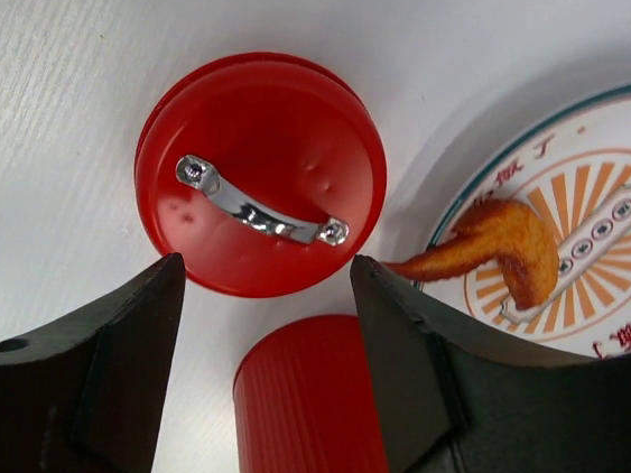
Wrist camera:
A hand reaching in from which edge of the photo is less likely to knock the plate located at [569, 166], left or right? left
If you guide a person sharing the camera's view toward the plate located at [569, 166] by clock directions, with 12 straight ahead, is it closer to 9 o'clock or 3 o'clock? 3 o'clock
